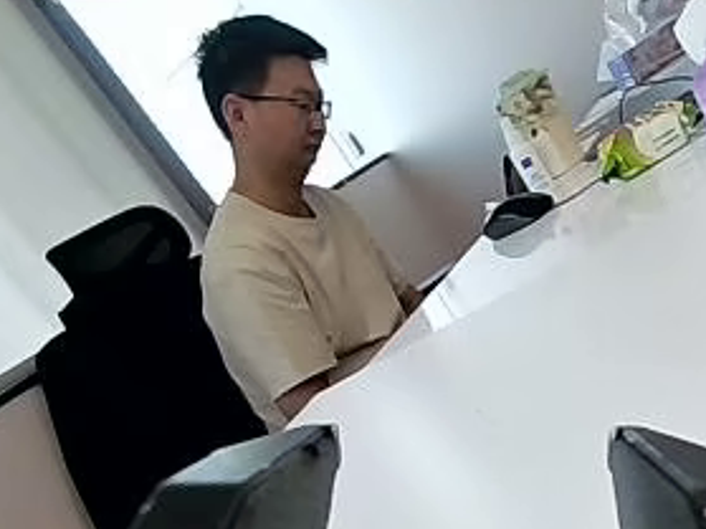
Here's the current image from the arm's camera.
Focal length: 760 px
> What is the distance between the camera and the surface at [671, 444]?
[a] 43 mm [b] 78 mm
[b]
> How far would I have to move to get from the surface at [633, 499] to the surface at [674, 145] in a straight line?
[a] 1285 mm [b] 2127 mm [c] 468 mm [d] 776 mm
[d]
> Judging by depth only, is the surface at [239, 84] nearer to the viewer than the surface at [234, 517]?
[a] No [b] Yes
[a]
